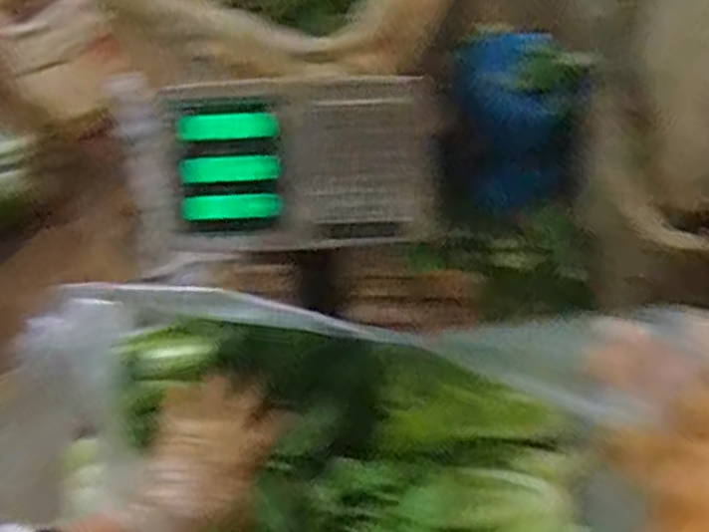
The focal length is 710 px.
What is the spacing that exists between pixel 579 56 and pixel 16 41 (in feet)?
3.704

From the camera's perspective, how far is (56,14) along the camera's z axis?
1.430m

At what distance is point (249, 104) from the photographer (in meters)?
0.616

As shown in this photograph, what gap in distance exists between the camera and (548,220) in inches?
57.80

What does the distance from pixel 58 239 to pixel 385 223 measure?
3.898 feet

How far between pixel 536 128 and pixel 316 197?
94.0 centimetres

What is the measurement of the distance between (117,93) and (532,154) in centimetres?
84.7

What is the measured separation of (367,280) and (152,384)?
1.389 feet

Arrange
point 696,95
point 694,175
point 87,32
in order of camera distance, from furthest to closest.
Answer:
point 87,32 > point 694,175 > point 696,95

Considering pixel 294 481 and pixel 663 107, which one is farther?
pixel 663 107

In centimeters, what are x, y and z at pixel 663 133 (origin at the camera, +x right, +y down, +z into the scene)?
(37.8, -16.3, 86.9)

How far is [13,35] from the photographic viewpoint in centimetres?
142.7

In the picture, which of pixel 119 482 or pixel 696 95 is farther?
pixel 696 95

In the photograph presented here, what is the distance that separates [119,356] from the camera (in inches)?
23.33

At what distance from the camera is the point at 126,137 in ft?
4.812

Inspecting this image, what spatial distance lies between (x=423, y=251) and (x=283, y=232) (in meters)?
0.902

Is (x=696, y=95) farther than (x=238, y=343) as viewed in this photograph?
Yes

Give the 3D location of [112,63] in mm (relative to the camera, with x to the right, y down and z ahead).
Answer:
(-560, -468, 1641)

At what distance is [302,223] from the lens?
0.622 metres

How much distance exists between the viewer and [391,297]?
0.991 m

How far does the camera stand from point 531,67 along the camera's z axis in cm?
141.0

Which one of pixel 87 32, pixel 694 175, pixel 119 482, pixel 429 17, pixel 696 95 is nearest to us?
pixel 119 482

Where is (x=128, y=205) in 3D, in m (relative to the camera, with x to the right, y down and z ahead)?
(-0.513, -0.137, 1.616)
